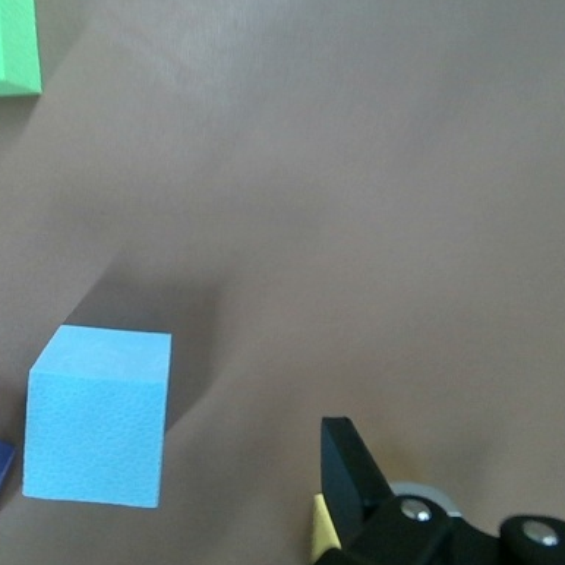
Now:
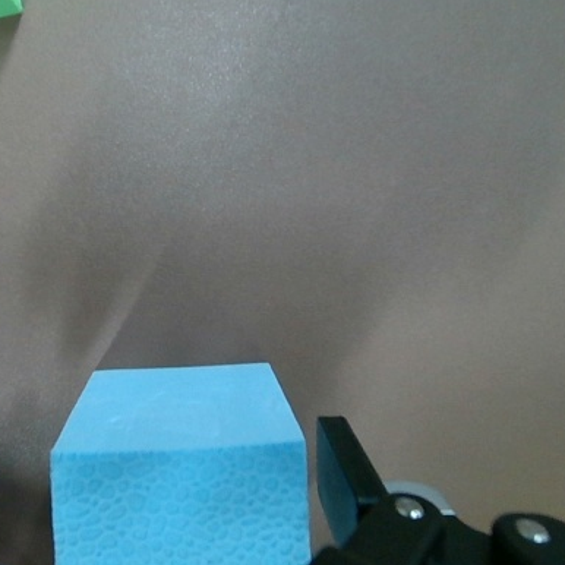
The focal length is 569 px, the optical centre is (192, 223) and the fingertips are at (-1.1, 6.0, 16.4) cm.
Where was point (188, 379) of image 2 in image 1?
[117, 338]
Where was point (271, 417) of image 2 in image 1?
[155, 369]
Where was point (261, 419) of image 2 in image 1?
[149, 369]
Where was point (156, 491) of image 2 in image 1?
[84, 398]
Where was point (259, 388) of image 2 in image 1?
[156, 350]
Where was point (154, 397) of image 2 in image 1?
[93, 347]
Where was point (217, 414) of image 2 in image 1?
[125, 362]
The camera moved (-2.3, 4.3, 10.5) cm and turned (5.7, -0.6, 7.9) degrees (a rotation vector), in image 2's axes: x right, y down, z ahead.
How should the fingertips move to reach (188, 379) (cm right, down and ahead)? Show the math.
Same point in image 1: (117, 338)
Lens distortion: small
Without the rotation = (117, 338) rotated by (-5.7, 0.6, -7.9) degrees = (142, 407)
Disparity in x = 142 − 188 = -46 px
Pixels from centre = 142 − 192 = -50 px
Depth = (focal length × move right − pixels from centre × move ahead) / disparity = (569 × (-2.3) − (-50) × 10.5) / (-46) = (-1308.7 − (-525)) / (-46) = -783.7 / (-46) = 17.0 cm
Right of the camera = (x − centre x) × depth / focal length = (188 − 192) × 17.0 / 569 = -0.1 cm
Down from the camera = (y − centre y) × depth / focal length = (379 − 223) × 17.0 / 569 = 4.7 cm
Offset = (right, down, depth) − fingertips = (-0.1, 4.7, 17.0) − (-1.1, 6.0, 16.4) = (1.0, -1.3, 0.6) cm
Between the fingers? maybe
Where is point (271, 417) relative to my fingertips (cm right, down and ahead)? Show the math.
Same point in image 1: (155, 369)
Lens distortion: small
Without the rotation = (155, 369) rotated by (-5.7, 0.6, -7.9) degrees = (185, 434)
Disparity in x = 185 − 271 = -86 px
Pixels from centre = 185 − 192 = -7 px
Depth = (focal length × move right − pixels from centre × move ahead) / disparity = (569 × (-2.3) − (-7) × 10.5) / (-86) = (-1308.7 − (-73.5)) / (-86) = -1235.2 / (-86) = 14.4 cm
Right of the camera = (x − centre x) × depth / focal length = (271 − 192) × 14.4 / 569 = 2.0 cm
Down from the camera = (y − centre y) × depth / focal length = (417 − 223) × 14.4 / 569 = 4.9 cm
Offset = (right, down, depth) − fingertips = (2.0, 4.9, 14.4) − (-1.1, 6.0, 16.4) = (3.1, -1.1, -2.0) cm
Between the fingers? maybe
